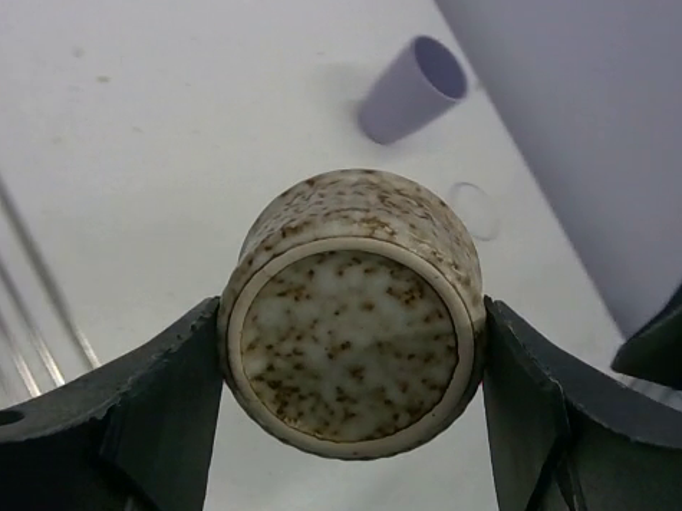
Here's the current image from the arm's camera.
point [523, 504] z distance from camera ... 4 inches
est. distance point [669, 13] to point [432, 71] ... 13 inches
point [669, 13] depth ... 26 inches
